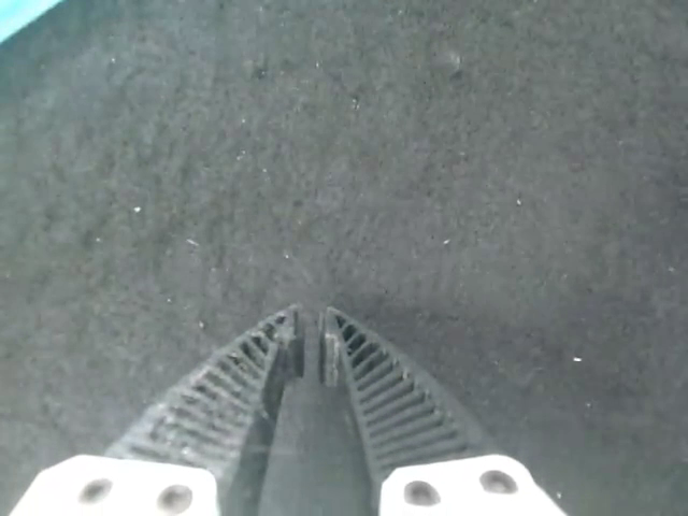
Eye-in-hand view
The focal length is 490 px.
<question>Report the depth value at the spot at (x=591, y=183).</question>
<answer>13.3 cm</answer>
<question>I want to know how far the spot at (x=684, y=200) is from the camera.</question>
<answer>13.2 cm</answer>
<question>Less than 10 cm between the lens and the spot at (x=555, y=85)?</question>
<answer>No</answer>
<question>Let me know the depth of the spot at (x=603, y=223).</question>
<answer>13.2 cm</answer>
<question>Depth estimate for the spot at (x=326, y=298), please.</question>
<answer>13.7 cm</answer>
